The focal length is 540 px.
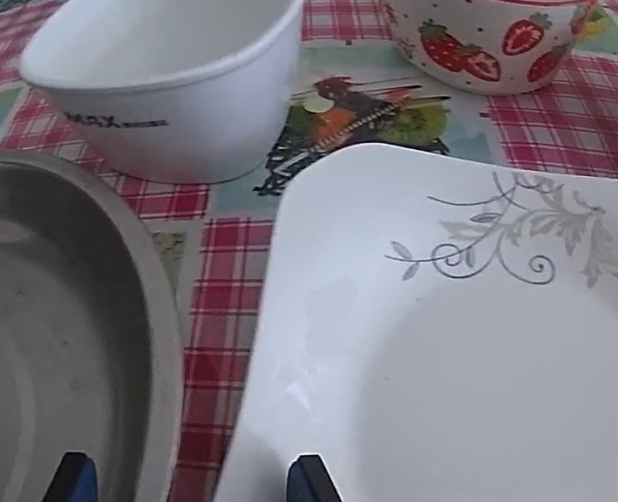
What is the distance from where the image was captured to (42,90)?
164 millimetres

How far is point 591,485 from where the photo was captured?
0.12 meters

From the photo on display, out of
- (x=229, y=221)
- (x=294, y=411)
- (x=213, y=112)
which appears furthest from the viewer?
(x=229, y=221)

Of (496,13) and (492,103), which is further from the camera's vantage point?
(492,103)

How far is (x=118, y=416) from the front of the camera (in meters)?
0.14

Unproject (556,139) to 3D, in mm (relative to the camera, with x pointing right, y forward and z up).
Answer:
(112, 219, 51)

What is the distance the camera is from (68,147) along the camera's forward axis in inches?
8.72

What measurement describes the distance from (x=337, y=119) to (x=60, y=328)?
0.14m

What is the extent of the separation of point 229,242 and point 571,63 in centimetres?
22.1

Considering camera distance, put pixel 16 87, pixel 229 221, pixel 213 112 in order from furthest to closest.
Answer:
1. pixel 16 87
2. pixel 229 221
3. pixel 213 112

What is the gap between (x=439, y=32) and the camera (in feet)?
0.69

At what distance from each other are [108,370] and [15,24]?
1.021 feet

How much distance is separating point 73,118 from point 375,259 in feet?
0.39

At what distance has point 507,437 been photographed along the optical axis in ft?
0.43

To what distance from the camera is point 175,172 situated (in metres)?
0.20

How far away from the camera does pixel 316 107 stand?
0.23 metres

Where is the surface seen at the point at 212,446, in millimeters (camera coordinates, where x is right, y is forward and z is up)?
(-26, 144, -56)

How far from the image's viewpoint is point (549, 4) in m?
0.18

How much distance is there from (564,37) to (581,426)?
15.5 cm

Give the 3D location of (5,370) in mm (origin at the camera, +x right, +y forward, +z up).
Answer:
(-99, 152, -38)

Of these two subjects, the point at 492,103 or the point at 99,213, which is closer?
the point at 99,213

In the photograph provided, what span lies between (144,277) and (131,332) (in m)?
0.02

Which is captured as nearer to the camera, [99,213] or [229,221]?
[99,213]
